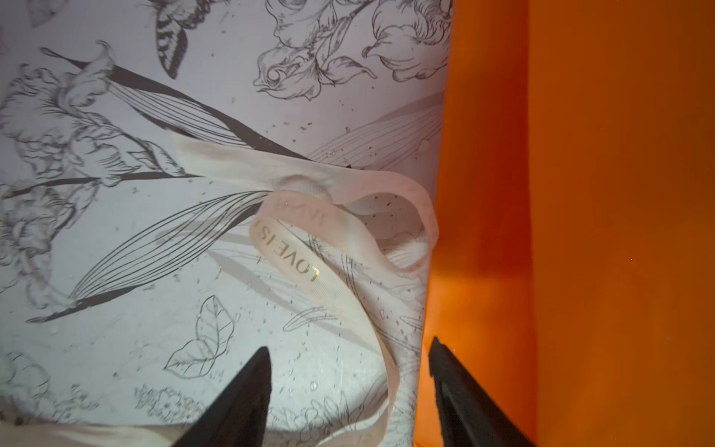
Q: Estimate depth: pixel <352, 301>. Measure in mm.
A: 173 millimeters
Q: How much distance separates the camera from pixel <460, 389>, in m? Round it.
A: 0.07 meters
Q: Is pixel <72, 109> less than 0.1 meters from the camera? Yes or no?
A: No
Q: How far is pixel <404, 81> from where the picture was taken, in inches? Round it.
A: 7 inches
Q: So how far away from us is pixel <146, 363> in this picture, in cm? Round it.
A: 19 centimeters
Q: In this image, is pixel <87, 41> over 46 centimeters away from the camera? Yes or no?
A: No
